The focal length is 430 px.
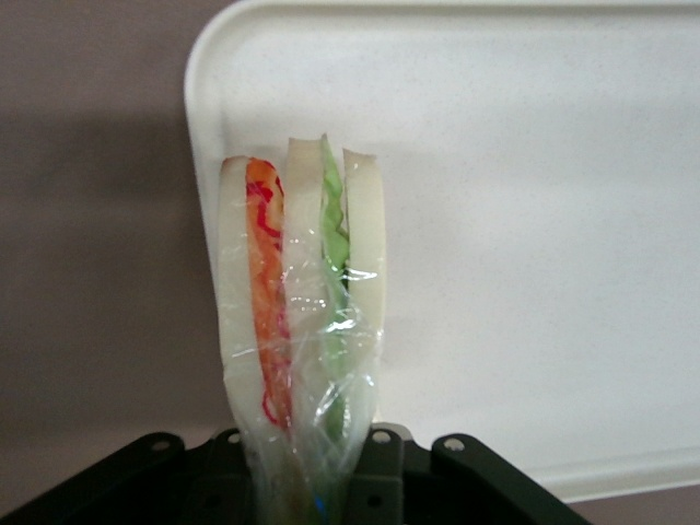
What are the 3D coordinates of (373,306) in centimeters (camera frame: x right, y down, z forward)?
(0.5, 1.0, 11.2)

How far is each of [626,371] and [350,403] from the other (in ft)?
0.687

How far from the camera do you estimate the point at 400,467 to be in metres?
0.100

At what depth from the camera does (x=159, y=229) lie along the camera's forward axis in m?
0.178

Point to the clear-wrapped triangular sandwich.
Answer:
[303, 316]

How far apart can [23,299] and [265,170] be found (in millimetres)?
135

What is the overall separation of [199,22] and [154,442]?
0.462 feet

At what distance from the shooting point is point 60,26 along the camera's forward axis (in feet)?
0.485

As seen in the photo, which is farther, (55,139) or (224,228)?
(55,139)

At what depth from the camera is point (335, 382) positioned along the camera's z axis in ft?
0.342

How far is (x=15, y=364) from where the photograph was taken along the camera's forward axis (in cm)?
19.1

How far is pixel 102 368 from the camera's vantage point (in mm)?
198

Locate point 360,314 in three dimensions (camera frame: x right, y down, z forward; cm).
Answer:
(0.2, 1.2, 11.0)

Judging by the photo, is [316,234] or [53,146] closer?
[316,234]

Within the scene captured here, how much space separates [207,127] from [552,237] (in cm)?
16.2

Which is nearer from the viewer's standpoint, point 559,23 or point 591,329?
point 559,23

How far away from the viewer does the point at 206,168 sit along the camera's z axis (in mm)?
169

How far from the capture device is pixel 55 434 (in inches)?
8.18
